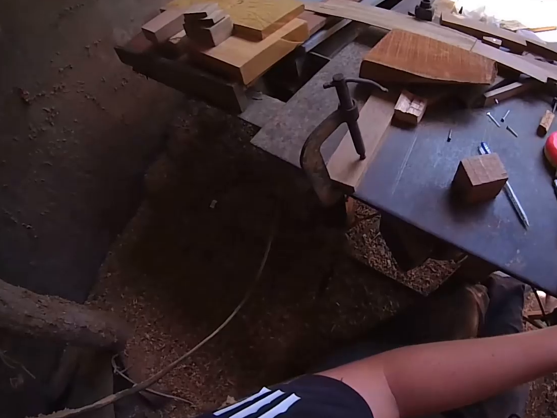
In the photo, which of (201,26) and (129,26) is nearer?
(201,26)

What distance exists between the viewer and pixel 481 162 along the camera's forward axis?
0.984 feet

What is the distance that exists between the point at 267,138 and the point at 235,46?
172 mm

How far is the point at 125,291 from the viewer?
3.531ft

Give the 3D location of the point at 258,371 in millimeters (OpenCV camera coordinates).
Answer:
(-95, 529, 928)

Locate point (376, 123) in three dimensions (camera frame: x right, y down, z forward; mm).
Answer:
(129, -116, 394)

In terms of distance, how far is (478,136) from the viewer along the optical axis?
1.197 ft

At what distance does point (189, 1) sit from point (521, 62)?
2.325 ft

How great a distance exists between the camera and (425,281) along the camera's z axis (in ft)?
3.31

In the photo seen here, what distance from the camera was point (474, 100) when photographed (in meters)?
0.38

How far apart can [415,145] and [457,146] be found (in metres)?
0.06

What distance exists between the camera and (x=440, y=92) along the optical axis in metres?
0.38

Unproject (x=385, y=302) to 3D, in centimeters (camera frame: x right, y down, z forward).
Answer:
(33.5, 31.0, 93.9)

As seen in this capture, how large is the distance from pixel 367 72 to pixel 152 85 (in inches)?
34.22

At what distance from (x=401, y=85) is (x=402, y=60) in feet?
0.13

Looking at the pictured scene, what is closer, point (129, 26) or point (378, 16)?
point (378, 16)

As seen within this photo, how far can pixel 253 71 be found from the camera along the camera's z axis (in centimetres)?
45.2

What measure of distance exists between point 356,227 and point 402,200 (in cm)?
74.5

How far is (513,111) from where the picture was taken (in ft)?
1.20

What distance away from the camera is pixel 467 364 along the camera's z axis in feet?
0.74
